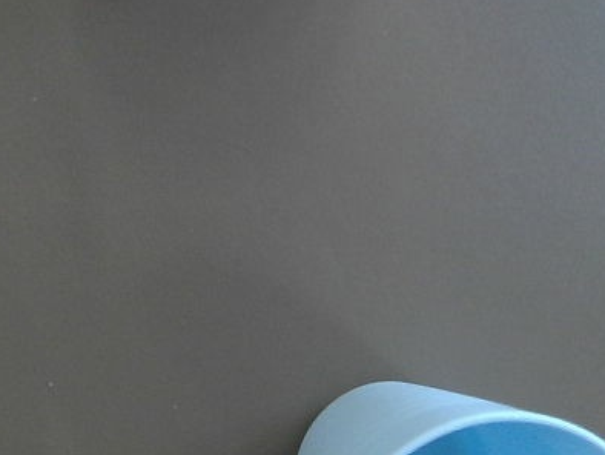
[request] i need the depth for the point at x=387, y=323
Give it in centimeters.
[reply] Approximately 22.4 centimeters.
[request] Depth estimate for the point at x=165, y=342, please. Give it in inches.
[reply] Approximately 8.4 inches.
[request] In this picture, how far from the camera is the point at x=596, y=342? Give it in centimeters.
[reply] Approximately 23.7 centimeters.
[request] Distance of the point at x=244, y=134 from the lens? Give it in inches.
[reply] Approximately 8.6 inches.
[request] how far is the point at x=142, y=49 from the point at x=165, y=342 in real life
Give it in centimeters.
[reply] Approximately 8.7 centimeters.
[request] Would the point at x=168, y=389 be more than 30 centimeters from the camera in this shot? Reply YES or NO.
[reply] NO.
